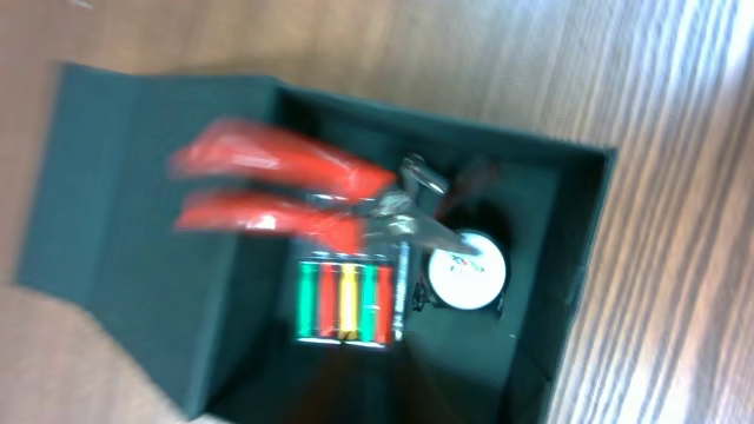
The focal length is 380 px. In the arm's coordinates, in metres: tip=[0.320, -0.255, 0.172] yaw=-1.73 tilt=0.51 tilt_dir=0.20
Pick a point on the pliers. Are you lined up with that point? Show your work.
Pliers: at (244, 148)
Spot straight below the gripper: (424, 266)
Error right in the picture: about -0.070 m
Error up in the picture: about 0.063 m
Picture right, in the arm's axes = (cos(yaw), sin(yaw)) = (cos(-1.73), sin(-1.73)) = (-0.159, -0.987)
Picture up, in the arm's axes = (-sin(yaw), cos(yaw)) = (0.987, -0.159)
Move = error right * picture right + error up * picture up = -0.070 * (-0.159, -0.987) + 0.063 * (0.987, -0.159) = (0.073, 0.059) m
New position = tip + move = (0.320, -0.255) + (0.073, 0.059) = (0.393, -0.196) m
Length of the move = sqrt(0.073^2 + 0.059^2) = 0.094 m
Lined up (within 0.02 m)? 0.094 >= 0.02, so no
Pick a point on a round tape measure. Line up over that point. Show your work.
Round tape measure: at (467, 276)
Spot straight below the gripper: (424, 266)
Error right in the picture: about 0.027 m
Error up in the picture: about -0.001 m
Picture right, in the arm's axes = (cos(yaw), sin(yaw)) = (cos(-1.73), sin(-1.73)) = (-0.159, -0.987)
Picture up, in the arm's axes = (-sin(yaw), cos(yaw)) = (0.987, -0.159)
Move = error right * picture right + error up * picture up = 0.027 * (-0.159, -0.987) + (-0.001) * (0.987, -0.159) = (-0.005, -0.026) m
New position = tip + move = (0.320, -0.255) + (-0.005, -0.026) = (0.315, -0.281) m
Length of the move = sqrt((-0.005)^2 + (-0.026)^2) = 0.026 m
Lined up to begin with (within 0.02 m)? 0.026 >= 0.02, so no
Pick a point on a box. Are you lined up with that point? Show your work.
Box: at (182, 292)
Spot straight below the gripper: (424, 266)
Error right in the picture: about -0.145 m
Error up in the picture: about -0.014 m
Picture right, in the arm's axes = (cos(yaw), sin(yaw)) = (cos(-1.73), sin(-1.73)) = (-0.159, -0.987)
Picture up, in the arm's axes = (-sin(yaw), cos(yaw)) = (0.987, -0.159)
Move = error right * picture right + error up * picture up = -0.145 * (-0.159, -0.987) + (-0.014) * (0.987, -0.159) = (0.009, 0.145) m
New position = tip + move = (0.320, -0.255) + (0.009, 0.145) = (0.329, -0.110) m
Length of the move = sqrt(0.009^2 + 0.145^2) = 0.145 m
Lined up (within 0.02 m)? 0.145 >= 0.02, so no
